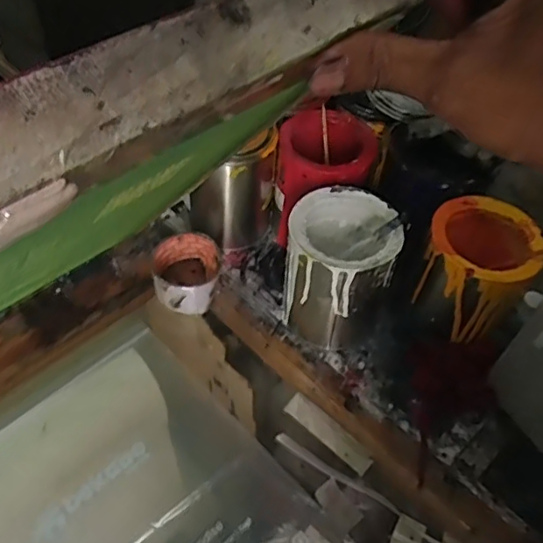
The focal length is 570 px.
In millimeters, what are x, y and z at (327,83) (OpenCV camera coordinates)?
(22, -74, 225)

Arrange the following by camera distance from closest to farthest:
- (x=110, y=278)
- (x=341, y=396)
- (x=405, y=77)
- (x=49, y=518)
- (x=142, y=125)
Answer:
(x=142, y=125), (x=405, y=77), (x=49, y=518), (x=341, y=396), (x=110, y=278)

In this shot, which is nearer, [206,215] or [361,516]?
[361,516]

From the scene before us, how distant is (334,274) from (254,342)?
0.502 ft

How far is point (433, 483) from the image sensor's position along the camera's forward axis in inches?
21.45

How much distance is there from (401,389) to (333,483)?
0.420 ft

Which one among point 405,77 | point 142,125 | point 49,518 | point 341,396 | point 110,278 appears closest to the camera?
point 142,125

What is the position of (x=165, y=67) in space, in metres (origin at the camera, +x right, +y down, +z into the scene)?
(-0.034, -0.065, 0.183)

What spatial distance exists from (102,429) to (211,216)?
0.265 meters

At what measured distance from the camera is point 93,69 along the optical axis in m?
0.171

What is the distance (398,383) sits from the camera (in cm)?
60.6

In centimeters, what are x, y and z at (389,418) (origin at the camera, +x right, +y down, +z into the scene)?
(12.0, 15.0, 58.3)

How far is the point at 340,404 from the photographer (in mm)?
589

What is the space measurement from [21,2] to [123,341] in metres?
0.821

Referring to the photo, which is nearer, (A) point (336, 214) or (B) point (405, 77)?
(B) point (405, 77)

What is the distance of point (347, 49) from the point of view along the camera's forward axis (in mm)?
220

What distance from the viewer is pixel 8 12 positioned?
3.841 feet

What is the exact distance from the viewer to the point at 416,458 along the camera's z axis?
559 mm

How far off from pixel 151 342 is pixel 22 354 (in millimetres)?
132

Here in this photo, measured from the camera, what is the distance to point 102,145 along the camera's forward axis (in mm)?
171

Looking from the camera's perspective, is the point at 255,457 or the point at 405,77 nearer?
the point at 405,77

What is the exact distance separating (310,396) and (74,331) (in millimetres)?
263

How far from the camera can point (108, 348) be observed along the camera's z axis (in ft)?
1.989
